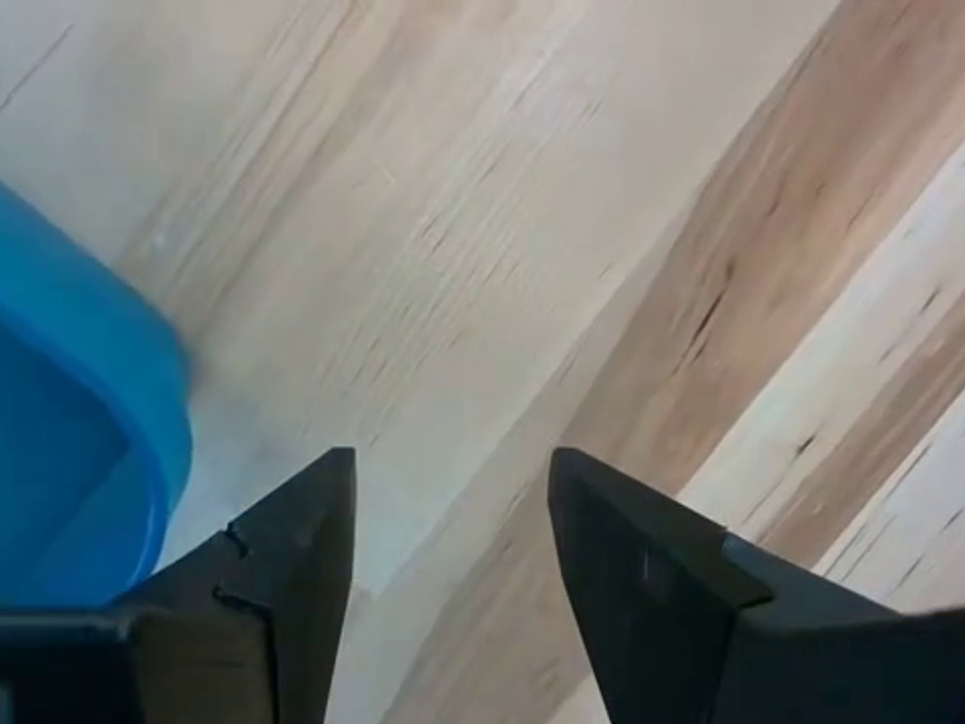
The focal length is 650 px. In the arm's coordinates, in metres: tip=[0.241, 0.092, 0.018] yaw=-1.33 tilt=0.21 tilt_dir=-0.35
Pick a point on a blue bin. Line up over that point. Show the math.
Blue bin: pixel (1, 360)
Where the gripper would land: (432, 426)
Gap right in the picture ≈ -0.088 m
Gap up in the picture ≈ 0.016 m
Picture right, in the arm's axes = (cos(yaw), sin(yaw)) = (cos(-1.33), sin(-1.33)) = (0.238, -0.971)
Picture up, in the arm's axes = (-sin(yaw), cos(yaw)) = (0.971, 0.238)
Move = gap right × picture right + gap up × picture up = -0.088 × (0.238, -0.971) + 0.016 × (0.971, 0.238) = (-0.005, 0.089) m
Target = tip + move = (0.241, 0.092) + (-0.005, 0.089) = (0.236, 0.181) m
Length of the move = √((-0.005)² + 0.089²) = 0.089 m
Already lined up (within 0.02 m)? 0.089 ≥ 0.02, so no
